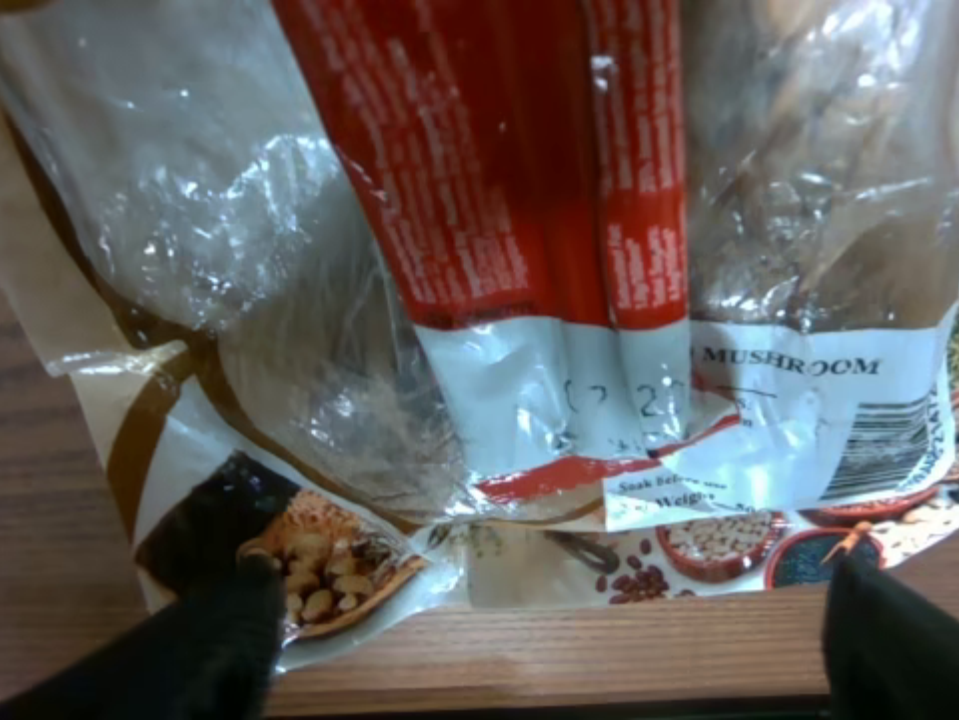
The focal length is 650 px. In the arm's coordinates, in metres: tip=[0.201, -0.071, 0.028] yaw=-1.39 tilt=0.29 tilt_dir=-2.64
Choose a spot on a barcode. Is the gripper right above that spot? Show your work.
Barcode: pixel (888, 447)
Going straight down, the gripper lands at: (533, 531)
Error right in the image ≈ 0.047 m
Error up in the image ≈ 0.023 m
Image right, in the arm's axes = (cos(yaw), sin(yaw)) = (cos(-1.39), sin(-1.39)) = (0.180, -0.984)
Image up, in the arm's axes = (-sin(yaw), cos(yaw)) = (0.984, 0.180)
Move = error right × image right + error up × image up = 0.047 × (0.180, -0.984) + 0.023 × (0.984, 0.180) = (0.031, -0.042) m
New position = tip + move = (0.201, -0.071) + (0.031, -0.042) = (0.232, -0.113) m
Distance to move = √(0.031² + (-0.042)²) = 0.052 m
Lined up (within 0.02 m)? 0.052 ≥ 0.02, so no
